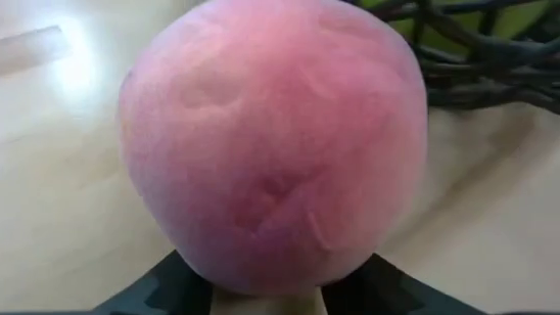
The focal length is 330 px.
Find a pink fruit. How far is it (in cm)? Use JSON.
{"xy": [275, 143], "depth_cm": 6.0}
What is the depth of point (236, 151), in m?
0.061
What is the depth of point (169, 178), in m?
0.066
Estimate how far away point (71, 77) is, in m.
0.157
